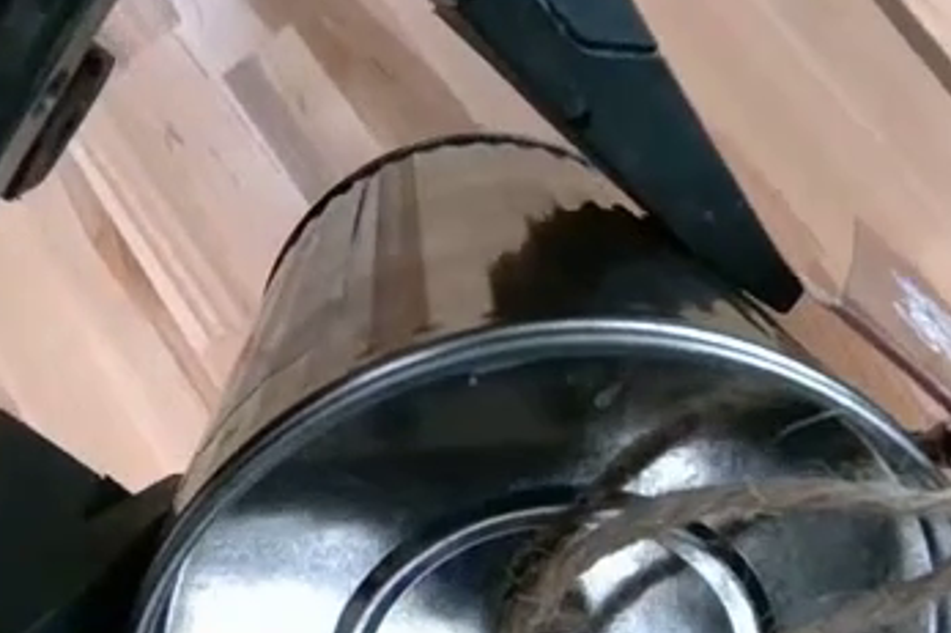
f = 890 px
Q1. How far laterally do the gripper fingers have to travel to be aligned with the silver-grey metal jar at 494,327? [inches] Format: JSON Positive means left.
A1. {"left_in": 0.3}

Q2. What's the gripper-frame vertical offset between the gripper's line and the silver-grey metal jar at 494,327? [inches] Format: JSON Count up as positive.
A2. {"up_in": 1.3}

